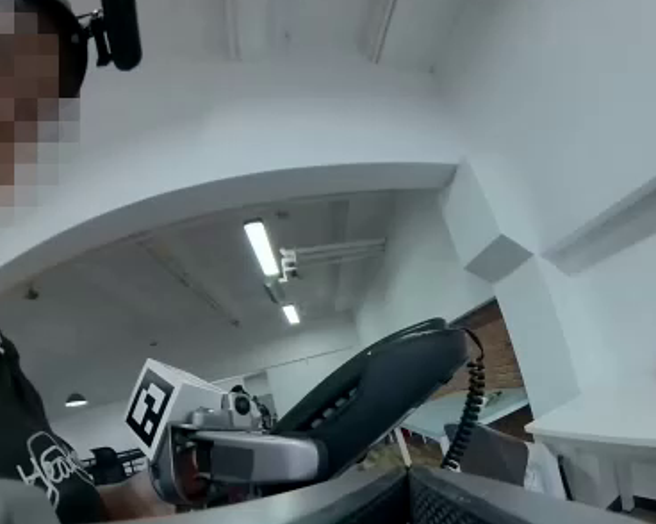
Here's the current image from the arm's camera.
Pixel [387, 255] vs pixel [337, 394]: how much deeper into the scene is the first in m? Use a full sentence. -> Relative to pixel [337, 394], pixel [387, 255] is further back by 3.32 metres.
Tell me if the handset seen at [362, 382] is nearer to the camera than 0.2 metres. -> yes
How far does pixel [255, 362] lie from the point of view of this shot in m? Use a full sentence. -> The camera's distance to pixel [255, 362] comes out to 5.69 metres.
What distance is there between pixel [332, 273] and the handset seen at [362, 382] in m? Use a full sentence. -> The direct distance between pixel [332, 273] and the handset seen at [362, 382] works out to 4.38 metres.
